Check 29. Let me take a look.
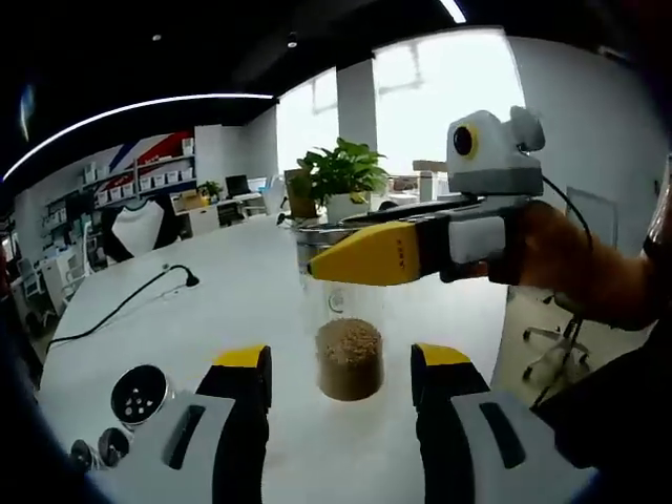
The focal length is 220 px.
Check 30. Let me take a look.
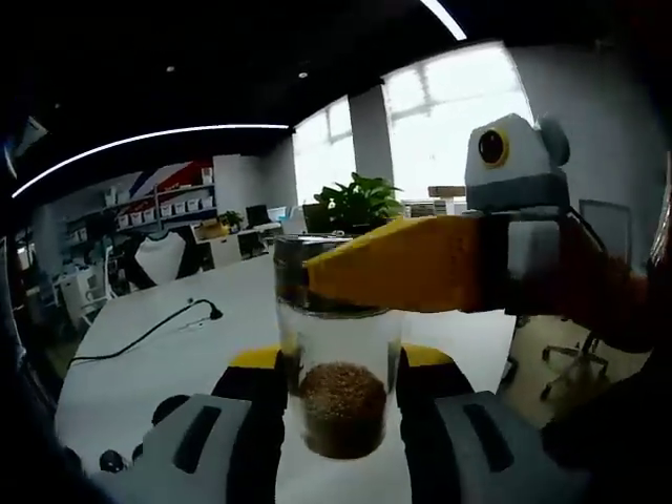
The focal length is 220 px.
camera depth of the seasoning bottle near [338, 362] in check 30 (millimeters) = 78
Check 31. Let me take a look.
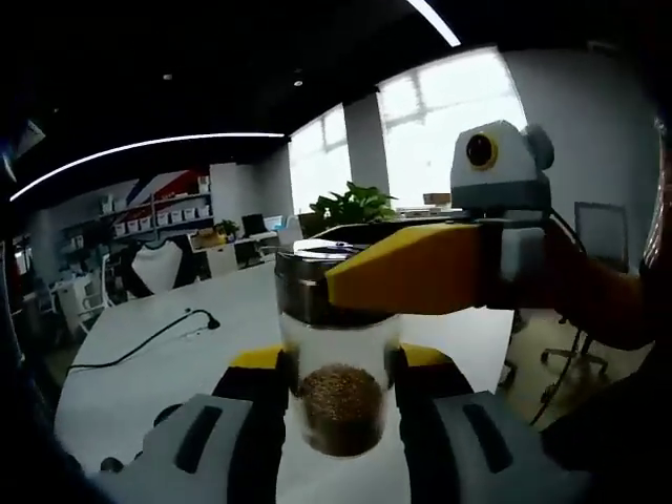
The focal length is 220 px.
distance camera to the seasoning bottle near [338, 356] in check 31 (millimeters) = 77
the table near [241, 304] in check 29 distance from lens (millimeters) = 384
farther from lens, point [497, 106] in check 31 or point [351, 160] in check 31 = point [351, 160] in check 31
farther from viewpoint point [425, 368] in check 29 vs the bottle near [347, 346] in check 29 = bottle near [347, 346] in check 29
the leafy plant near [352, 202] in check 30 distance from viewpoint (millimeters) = 912
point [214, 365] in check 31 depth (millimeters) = 343
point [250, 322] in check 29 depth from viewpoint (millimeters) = 337
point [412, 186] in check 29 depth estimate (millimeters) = 1835
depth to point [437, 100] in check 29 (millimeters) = 1823
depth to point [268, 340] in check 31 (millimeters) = 440
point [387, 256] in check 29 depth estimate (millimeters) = 93
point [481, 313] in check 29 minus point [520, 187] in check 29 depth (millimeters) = 206
